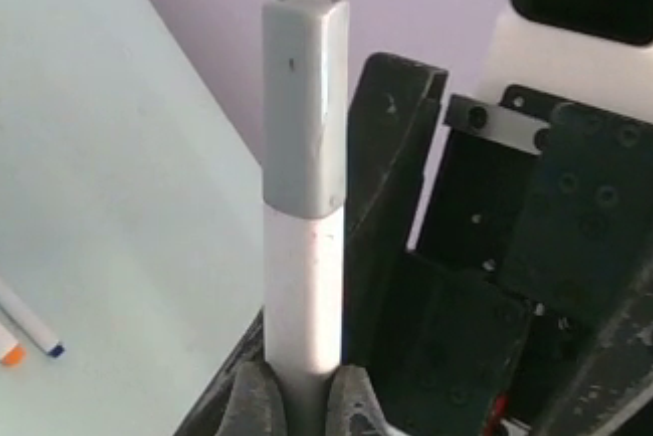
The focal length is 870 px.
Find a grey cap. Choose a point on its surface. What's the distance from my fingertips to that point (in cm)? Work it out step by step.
Where the fingertips would meet: pixel (311, 388), depth ≈ 14.9 cm
Grey cap: pixel (304, 21), depth ≈ 11.5 cm
Forward = object depth − fingertip depth = 11.5 − 14.9 = -3.4 cm
Right of the fingertips ≈ 0.0 cm
Down from the fingertips ≈ -5.3 cm
Total distance = √(forward² + right² + down²) = √((-3.4)² + 0.0² + (-5.3)²) = 6.3 cm
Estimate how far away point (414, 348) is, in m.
0.237
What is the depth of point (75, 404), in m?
0.444
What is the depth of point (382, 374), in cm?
24.2
